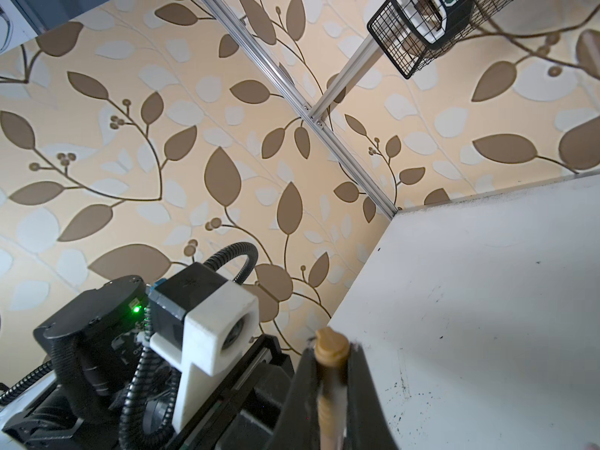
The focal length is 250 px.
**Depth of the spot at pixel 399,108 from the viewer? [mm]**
586 mm

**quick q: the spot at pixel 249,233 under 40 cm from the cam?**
Nope

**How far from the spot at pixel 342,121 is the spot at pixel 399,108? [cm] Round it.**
21 cm

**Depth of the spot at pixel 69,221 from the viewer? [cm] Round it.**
63 cm

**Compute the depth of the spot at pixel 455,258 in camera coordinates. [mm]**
495 mm

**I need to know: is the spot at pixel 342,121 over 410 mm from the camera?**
Yep

